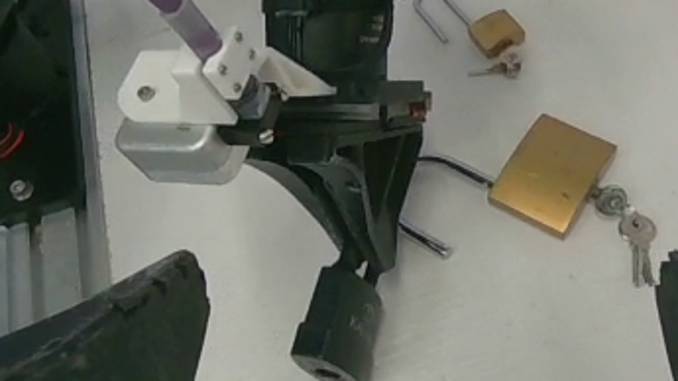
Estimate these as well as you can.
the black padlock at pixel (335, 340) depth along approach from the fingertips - 9 centimetres.
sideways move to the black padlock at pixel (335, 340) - Left by 5 centimetres.
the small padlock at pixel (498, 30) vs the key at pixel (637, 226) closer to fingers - The key.
